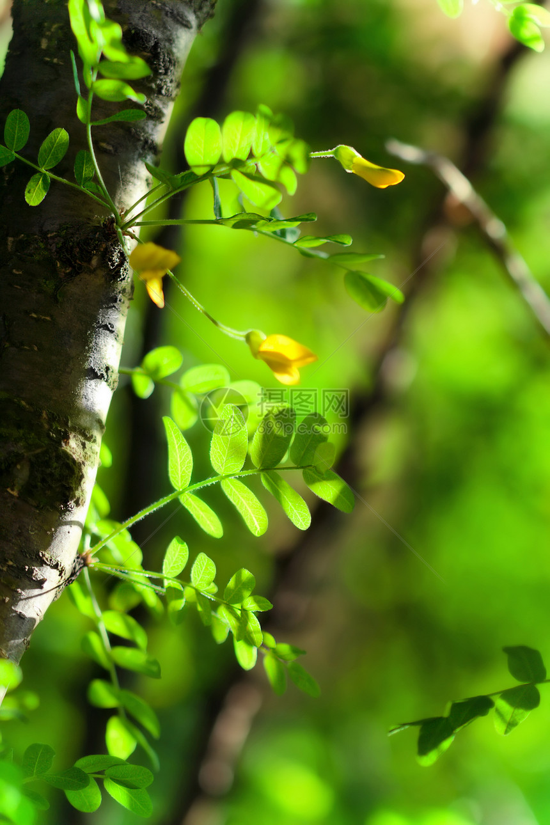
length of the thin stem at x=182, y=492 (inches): 2.5
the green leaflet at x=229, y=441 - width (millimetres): 10
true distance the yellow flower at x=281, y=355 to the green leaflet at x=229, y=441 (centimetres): 2.8
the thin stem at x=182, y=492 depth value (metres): 0.188
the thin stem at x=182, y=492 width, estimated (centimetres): 0.1
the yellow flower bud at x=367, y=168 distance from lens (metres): 0.182
